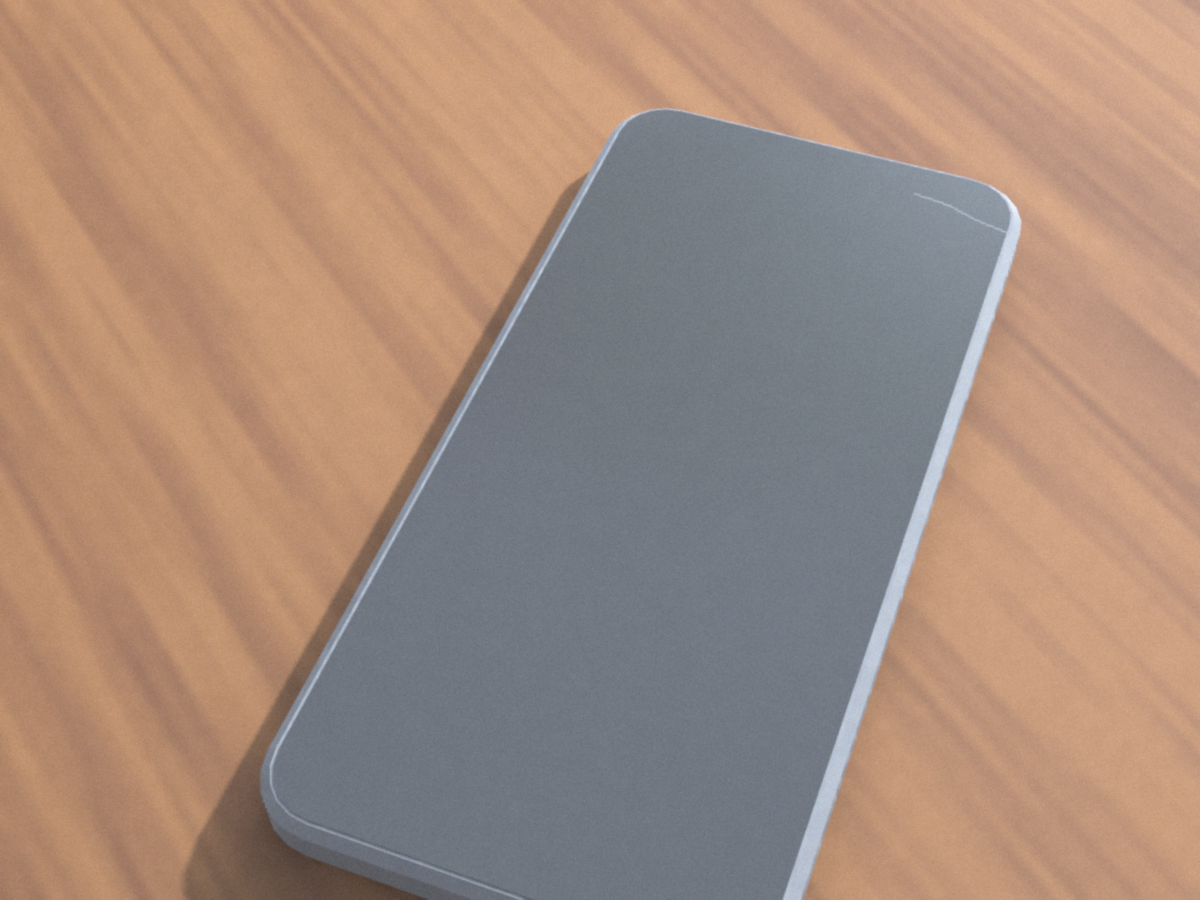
[INFO] point (893, 199) depth from viewpoint: 12 inches
[INFO] point (870, 386) depth from viewpoint: 11 inches
[INFO] the phone seen at (657, 534) depth from viewpoint: 10 inches
[INFO] point (733, 103) depth from viewpoint: 13 inches
[INFO] point (806, 672) depth from viewpoint: 10 inches
